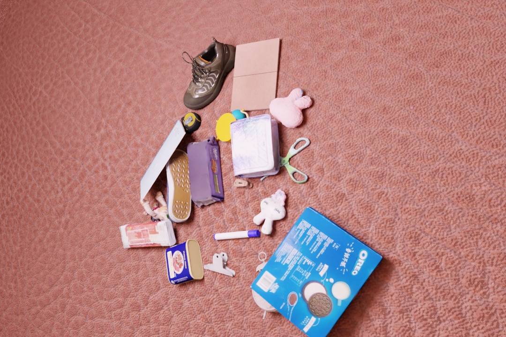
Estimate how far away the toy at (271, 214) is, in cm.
112.4
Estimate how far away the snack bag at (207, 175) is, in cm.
127.7
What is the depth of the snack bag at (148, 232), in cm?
135.8
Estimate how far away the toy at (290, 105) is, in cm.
114.7
